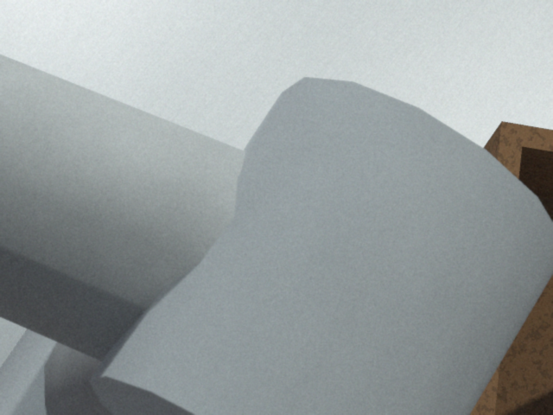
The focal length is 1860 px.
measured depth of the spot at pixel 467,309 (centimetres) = 45.2
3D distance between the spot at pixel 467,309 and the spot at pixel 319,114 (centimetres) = 6.1
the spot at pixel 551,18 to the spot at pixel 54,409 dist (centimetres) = 44.6
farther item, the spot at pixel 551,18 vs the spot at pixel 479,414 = spot at pixel 551,18
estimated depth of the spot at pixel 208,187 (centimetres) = 46.7
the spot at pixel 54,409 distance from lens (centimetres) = 68.8
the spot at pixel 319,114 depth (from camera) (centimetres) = 46.6
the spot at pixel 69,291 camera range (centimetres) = 47.1
